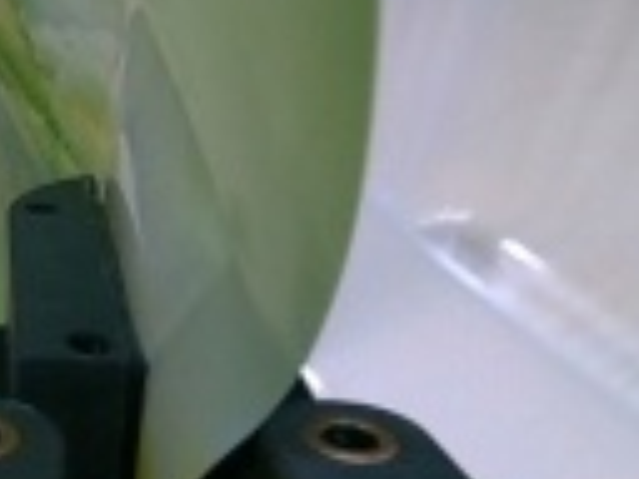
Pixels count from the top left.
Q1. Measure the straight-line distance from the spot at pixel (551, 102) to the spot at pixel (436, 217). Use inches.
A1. 1.9 inches

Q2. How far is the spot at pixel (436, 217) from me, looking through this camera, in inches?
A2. 13.7 inches

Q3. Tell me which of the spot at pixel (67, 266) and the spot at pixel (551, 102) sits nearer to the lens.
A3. the spot at pixel (67, 266)

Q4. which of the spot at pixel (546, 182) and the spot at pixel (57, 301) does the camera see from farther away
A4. the spot at pixel (546, 182)

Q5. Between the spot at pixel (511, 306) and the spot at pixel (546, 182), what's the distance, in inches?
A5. 1.4 inches

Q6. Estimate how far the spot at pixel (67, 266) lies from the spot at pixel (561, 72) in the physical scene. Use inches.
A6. 9.4 inches

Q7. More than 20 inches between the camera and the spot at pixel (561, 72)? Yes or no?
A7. no

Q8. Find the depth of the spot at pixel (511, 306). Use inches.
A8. 13.2 inches

